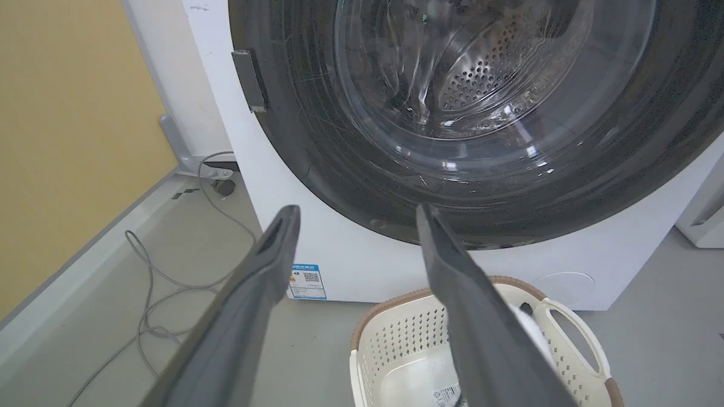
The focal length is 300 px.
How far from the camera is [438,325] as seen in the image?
0.496 m

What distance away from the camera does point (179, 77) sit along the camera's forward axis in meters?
0.867

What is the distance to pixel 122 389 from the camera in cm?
52.3

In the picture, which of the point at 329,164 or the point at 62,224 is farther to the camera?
the point at 62,224

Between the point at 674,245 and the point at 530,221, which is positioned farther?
the point at 674,245

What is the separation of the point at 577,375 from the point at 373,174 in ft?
1.212

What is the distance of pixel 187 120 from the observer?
3.138ft

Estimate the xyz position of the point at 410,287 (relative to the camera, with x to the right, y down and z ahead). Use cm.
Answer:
(8.5, 15.0, 53.1)

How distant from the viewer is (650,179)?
0.308 metres

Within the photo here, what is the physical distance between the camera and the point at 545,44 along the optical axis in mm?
322

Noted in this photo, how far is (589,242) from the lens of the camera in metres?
0.423

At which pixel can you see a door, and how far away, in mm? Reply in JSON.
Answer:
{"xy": [355, 211], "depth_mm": 391}

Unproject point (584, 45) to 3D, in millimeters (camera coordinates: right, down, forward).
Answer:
(247, -176, 311)

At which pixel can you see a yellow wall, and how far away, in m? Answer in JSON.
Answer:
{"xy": [59, 137], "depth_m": 0.646}

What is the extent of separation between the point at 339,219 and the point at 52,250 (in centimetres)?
71.2

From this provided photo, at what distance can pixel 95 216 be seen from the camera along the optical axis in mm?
744

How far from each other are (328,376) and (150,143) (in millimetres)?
834

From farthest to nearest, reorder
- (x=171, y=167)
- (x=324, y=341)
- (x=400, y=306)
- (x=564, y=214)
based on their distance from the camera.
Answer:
(x=171, y=167) → (x=324, y=341) → (x=400, y=306) → (x=564, y=214)

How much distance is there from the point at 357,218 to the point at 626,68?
0.345 m
